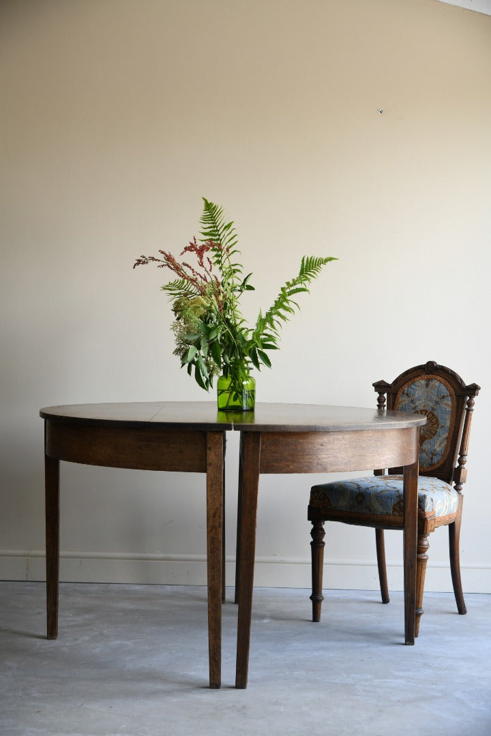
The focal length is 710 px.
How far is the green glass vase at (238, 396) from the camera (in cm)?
229.1
